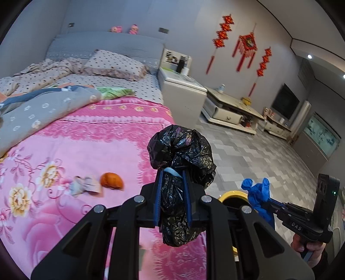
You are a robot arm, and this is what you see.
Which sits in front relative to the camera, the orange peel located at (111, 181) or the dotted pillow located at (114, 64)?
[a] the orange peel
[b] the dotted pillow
[a]
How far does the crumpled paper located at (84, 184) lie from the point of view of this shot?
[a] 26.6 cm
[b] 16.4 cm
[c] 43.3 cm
[a]
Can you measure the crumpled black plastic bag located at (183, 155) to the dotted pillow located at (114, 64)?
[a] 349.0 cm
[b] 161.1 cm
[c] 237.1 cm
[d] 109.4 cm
[b]
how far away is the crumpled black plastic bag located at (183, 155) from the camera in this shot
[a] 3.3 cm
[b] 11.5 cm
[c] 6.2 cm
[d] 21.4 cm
[b]
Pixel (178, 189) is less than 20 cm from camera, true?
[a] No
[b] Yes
[b]
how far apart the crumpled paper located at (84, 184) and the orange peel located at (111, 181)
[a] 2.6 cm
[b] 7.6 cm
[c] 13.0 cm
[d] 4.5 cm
[b]
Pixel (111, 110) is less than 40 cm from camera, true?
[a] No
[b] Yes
[a]
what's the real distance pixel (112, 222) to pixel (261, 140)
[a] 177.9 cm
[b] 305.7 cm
[b]
